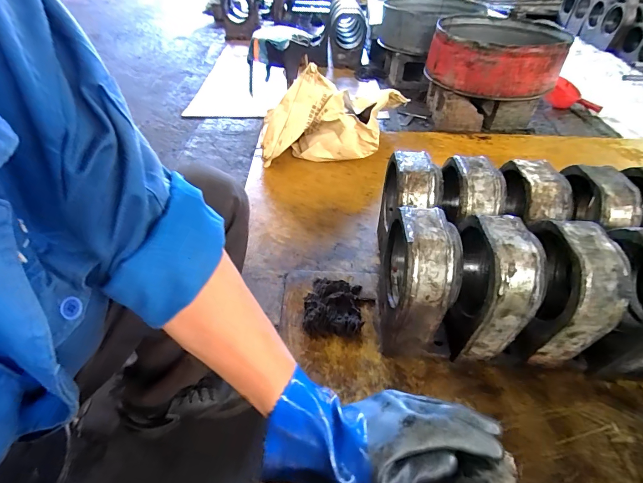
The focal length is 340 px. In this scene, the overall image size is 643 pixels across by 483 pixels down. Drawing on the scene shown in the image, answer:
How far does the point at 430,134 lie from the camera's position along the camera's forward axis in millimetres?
1663

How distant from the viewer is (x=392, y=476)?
1.037 feet

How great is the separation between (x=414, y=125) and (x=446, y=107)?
0.22m

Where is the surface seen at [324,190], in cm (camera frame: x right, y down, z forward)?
(1.2, -19.7, 133.1)

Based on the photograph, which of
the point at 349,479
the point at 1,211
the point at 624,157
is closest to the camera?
the point at 1,211

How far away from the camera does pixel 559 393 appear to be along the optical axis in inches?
29.50

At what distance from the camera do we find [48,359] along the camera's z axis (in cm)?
20.7

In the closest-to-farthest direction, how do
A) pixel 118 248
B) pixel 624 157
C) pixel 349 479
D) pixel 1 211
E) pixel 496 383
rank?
pixel 1 211, pixel 118 248, pixel 349 479, pixel 496 383, pixel 624 157

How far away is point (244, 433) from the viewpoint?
66.0 cm

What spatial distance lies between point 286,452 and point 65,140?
32.7 centimetres

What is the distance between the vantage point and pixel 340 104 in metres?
1.36

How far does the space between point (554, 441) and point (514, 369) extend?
14.8 cm

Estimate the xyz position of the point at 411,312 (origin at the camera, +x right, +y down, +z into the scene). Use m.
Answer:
(0.172, 0.136, 0.657)

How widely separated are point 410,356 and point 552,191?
488mm

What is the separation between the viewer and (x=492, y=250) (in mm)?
612

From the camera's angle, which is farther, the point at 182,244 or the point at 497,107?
the point at 497,107

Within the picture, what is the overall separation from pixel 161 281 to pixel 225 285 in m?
0.06

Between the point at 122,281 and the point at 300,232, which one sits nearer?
the point at 122,281

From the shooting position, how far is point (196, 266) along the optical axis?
11.71 inches

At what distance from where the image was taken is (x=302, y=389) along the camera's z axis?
0.34 metres

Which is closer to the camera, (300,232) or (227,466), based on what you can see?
(227,466)

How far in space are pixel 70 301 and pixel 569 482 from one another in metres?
0.84

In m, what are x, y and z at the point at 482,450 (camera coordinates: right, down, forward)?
(0.154, 0.199, 0.327)
